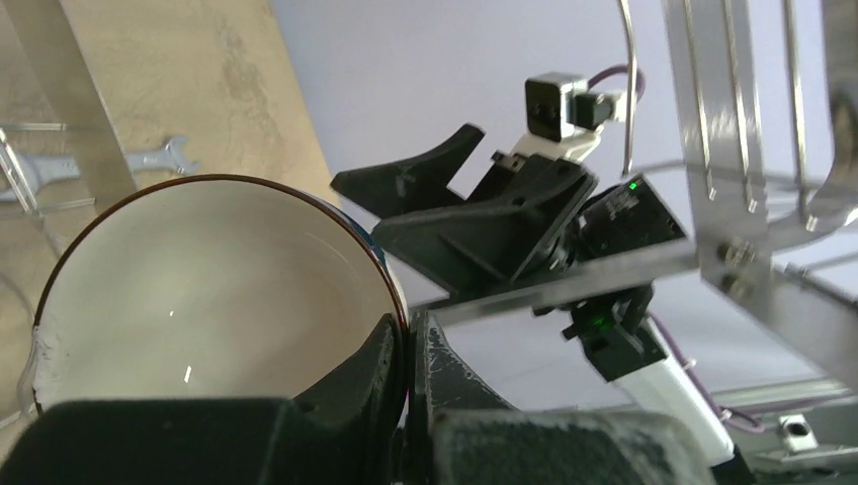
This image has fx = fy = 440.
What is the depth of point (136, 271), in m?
0.14
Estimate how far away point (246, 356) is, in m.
0.15
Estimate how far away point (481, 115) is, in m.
0.64
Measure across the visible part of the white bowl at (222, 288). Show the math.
Physical size ~ 10.6 cm
Opposite edges: (42, 295), (394, 279)
Apparent size = sqrt((394 - 42)**2 + (295 - 279)**2) = 352 px
